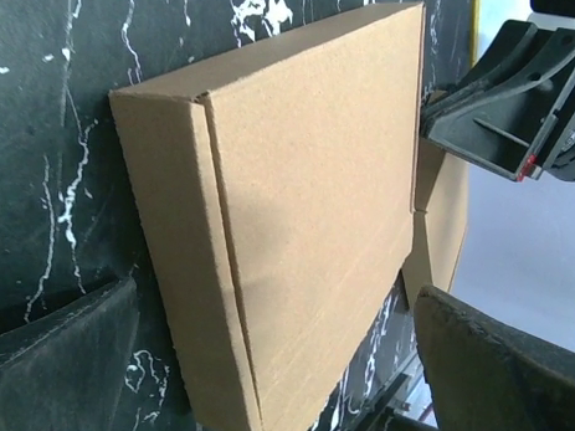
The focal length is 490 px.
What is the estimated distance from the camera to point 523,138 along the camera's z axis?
32.6 centimetres

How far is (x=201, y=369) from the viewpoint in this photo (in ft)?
0.552

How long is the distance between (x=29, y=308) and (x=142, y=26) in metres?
0.083

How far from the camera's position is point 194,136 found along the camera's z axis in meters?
0.120

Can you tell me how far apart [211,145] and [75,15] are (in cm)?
4.6

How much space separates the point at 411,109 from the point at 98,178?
0.202 meters

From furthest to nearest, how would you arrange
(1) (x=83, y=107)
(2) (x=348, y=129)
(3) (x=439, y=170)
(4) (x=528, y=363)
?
(3) (x=439, y=170), (2) (x=348, y=129), (1) (x=83, y=107), (4) (x=528, y=363)

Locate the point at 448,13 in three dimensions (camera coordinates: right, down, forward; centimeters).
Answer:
(14.7, -18.5, 45.1)

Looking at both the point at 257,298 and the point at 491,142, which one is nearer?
the point at 257,298

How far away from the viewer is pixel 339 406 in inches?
14.41

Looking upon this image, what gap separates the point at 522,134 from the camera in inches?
12.85

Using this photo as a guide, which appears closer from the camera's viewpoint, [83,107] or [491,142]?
[83,107]

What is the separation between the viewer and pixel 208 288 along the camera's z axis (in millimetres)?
145

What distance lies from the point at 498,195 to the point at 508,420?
62.9 centimetres

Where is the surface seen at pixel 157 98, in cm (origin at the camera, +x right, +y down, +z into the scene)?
(-3.2, -2.9, 12.1)

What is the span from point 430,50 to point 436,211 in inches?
5.45

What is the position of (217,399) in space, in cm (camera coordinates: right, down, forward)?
(-2.5, 6.6, 17.2)

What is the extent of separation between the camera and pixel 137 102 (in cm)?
12.5

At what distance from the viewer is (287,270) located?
0.569ft

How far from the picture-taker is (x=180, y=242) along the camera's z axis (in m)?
0.142

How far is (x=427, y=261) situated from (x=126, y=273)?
0.320 m

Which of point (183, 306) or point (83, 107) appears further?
point (183, 306)

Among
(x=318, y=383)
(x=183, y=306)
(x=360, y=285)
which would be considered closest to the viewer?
(x=183, y=306)
